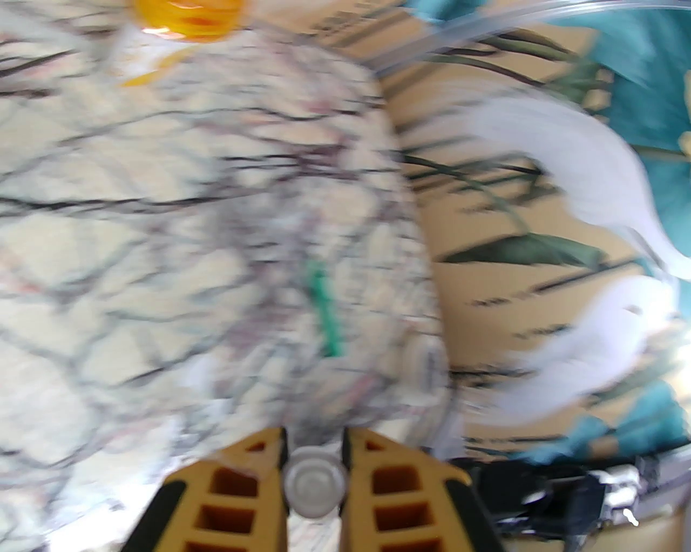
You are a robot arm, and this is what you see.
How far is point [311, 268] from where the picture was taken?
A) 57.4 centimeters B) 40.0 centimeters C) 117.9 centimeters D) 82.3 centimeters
B)
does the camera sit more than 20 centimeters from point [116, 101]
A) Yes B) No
A)
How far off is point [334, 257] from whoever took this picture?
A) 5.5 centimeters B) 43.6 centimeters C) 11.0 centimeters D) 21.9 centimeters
B)
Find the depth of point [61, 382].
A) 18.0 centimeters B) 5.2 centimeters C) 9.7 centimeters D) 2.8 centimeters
A)
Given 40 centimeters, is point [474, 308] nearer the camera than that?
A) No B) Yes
A)
